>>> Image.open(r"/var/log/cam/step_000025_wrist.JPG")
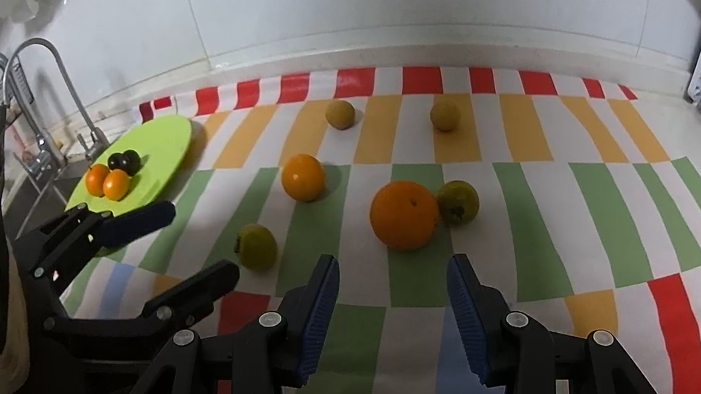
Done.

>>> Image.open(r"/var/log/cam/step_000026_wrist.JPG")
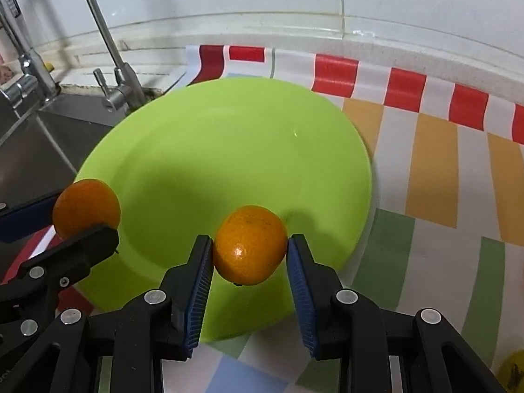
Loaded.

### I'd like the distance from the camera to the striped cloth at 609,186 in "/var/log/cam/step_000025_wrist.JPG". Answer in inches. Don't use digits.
eight inches

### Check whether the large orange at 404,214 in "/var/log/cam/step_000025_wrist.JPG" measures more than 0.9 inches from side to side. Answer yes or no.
yes

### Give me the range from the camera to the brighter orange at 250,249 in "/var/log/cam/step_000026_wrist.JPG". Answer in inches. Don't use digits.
four inches

